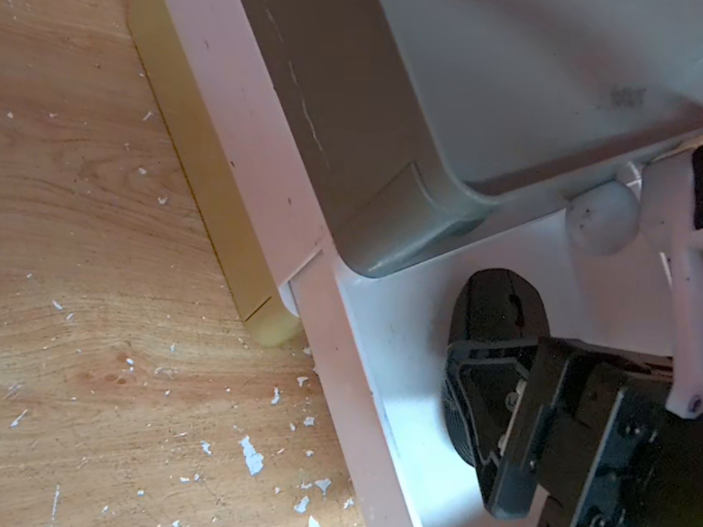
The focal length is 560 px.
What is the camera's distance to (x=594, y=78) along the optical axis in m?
0.18

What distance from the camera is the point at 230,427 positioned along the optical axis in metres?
0.31

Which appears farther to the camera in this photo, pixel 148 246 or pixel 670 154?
pixel 148 246

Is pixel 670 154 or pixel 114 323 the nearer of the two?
pixel 670 154

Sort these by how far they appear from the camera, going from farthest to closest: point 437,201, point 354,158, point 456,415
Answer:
point 456,415
point 354,158
point 437,201

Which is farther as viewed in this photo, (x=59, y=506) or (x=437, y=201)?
(x=59, y=506)

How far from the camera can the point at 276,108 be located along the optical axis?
213mm

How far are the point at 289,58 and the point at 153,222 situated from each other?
16.6 centimetres

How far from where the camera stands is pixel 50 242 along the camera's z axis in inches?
11.91

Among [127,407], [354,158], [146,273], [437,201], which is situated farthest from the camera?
[146,273]

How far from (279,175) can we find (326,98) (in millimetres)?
54

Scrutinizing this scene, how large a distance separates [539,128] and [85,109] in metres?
0.26

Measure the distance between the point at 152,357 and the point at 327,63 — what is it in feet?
0.64

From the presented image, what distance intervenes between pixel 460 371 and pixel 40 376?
20.4 centimetres

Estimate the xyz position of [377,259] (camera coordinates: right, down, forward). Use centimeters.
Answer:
(1.0, -0.1, 18.4)

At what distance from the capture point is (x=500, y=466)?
0.650 ft

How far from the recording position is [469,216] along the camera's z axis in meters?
0.15

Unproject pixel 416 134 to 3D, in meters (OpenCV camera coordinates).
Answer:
(0.017, -0.030, 0.146)

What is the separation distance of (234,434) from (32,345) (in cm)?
10.6

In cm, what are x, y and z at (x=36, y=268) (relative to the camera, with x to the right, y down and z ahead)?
(-15.5, 0.4, 29.7)

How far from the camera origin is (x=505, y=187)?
14.9 centimetres

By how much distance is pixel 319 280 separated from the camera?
0.741ft

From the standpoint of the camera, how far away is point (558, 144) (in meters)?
0.17
